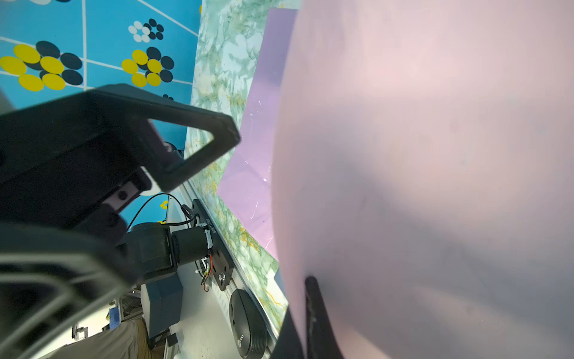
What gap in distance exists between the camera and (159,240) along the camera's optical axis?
1.161 ft

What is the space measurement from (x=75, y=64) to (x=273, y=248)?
526 millimetres

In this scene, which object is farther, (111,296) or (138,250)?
(138,250)

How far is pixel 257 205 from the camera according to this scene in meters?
0.297

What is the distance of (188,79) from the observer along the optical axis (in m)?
0.531

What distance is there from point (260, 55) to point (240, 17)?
0.293ft

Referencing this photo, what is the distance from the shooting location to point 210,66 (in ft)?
1.301

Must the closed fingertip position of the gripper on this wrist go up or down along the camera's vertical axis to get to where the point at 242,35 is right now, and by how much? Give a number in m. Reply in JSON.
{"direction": "up", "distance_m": 0.253}

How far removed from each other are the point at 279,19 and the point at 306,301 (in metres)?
0.287

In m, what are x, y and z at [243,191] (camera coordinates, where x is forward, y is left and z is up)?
(0.326, 0.099, -0.026)

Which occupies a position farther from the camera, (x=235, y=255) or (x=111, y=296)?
(x=235, y=255)

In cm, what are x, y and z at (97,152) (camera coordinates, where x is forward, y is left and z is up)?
(11.7, 12.1, 1.2)

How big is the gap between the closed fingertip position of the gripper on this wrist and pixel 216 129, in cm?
8.7

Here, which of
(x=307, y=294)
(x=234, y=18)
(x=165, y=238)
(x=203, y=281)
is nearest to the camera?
(x=307, y=294)

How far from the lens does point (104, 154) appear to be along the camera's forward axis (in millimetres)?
120

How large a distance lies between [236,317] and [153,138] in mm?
290

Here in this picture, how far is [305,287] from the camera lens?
0.085 m

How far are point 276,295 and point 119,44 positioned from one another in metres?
0.564

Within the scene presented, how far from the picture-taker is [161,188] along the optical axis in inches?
5.33

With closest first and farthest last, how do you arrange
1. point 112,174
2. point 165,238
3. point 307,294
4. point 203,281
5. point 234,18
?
point 307,294 → point 112,174 → point 234,18 → point 165,238 → point 203,281

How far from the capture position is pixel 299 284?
88mm

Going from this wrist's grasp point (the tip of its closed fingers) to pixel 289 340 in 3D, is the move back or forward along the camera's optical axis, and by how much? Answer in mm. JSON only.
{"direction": "back", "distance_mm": 33}

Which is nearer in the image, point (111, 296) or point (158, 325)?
point (111, 296)

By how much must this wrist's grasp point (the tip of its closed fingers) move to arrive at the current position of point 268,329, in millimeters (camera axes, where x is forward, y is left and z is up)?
(200, 52, -163)

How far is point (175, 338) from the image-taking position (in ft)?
2.082

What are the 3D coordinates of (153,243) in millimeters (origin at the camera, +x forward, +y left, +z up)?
(347, 263, -113)

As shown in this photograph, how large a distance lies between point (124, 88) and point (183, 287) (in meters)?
0.615
